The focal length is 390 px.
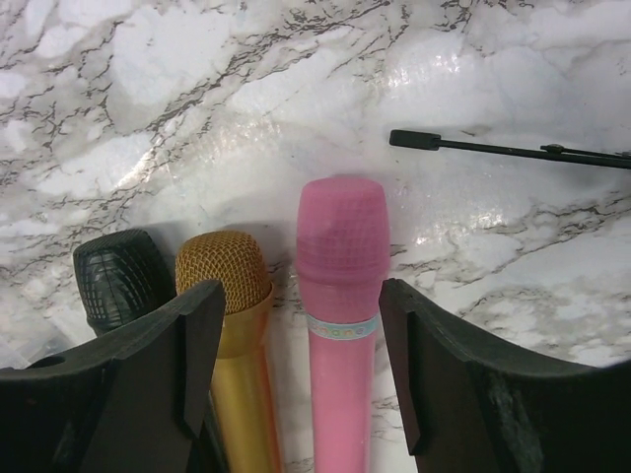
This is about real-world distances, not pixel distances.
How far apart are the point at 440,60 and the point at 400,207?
71mm

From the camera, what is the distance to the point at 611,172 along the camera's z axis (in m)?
0.182

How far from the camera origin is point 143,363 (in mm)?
80

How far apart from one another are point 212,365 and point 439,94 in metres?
0.153

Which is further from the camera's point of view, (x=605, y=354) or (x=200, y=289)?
(x=605, y=354)

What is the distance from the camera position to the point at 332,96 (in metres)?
0.187

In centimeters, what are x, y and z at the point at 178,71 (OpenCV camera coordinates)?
(-6.9, -8.3, 19.2)

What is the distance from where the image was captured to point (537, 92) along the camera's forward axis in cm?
17.6

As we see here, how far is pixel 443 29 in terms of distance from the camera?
0.569ft

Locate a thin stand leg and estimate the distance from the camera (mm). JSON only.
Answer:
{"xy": [513, 150], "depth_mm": 184}

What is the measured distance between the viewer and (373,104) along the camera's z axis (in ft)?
0.610

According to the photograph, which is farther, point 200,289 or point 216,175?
point 216,175

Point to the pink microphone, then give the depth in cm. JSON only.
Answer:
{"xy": [340, 296], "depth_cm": 17.4}

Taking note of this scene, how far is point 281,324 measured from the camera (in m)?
0.225

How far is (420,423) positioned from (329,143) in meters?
0.135

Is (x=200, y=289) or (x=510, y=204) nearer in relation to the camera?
(x=200, y=289)

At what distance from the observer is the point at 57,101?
0.202 m

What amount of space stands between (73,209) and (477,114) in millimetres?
222

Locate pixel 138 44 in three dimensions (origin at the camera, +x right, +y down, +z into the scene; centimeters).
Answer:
(-8.9, -9.6, 19.0)
